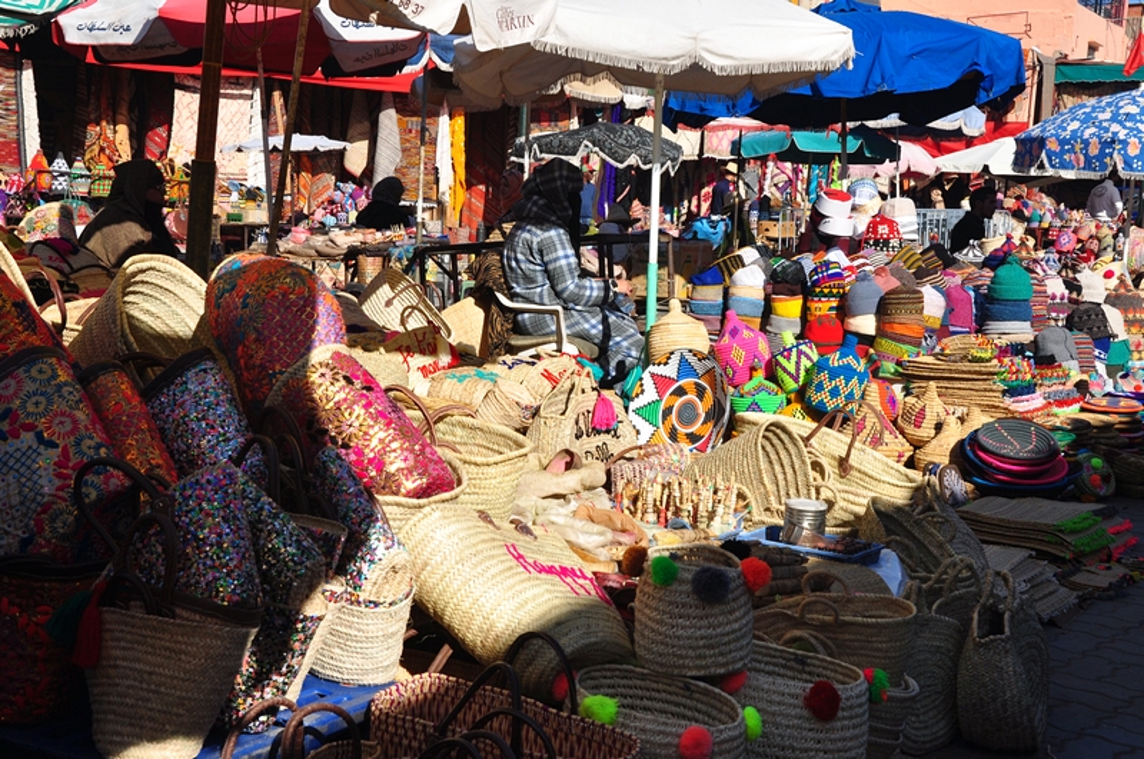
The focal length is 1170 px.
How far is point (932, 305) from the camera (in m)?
7.625
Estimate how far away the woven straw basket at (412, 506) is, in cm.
303.3
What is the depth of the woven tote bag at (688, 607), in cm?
274.6
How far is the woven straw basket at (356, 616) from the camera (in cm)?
269.5
